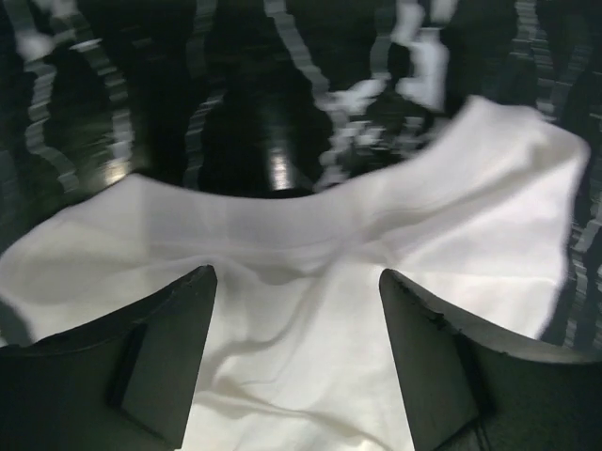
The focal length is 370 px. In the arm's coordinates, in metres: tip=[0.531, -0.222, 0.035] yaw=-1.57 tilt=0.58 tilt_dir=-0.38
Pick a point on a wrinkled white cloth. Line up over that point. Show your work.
Wrinkled white cloth: at (310, 282)
Where the gripper would land: (292, 267)
Error right in the picture ≈ 0.008 m
Error up in the picture ≈ -0.007 m
Picture right, in the arm's axes = (cos(yaw), sin(yaw)) = (cos(-1.57), sin(-1.57)) = (0.001, -1.000)
Picture up, in the arm's axes = (-sin(yaw), cos(yaw)) = (1.000, 0.001)
Move = error right * picture right + error up * picture up = 0.008 * (0.001, -1.000) + (-0.007) * (1.000, 0.001) = (-0.007, -0.008) m
New position = tip + move = (0.531, -0.222) + (-0.007, -0.008) = (0.524, -0.230) m
Length of the move = sqrt((-0.007)^2 + (-0.008)^2) = 0.011 m
Lined up before the move (within 0.02 m)? 0.011 < 0.02, so yes
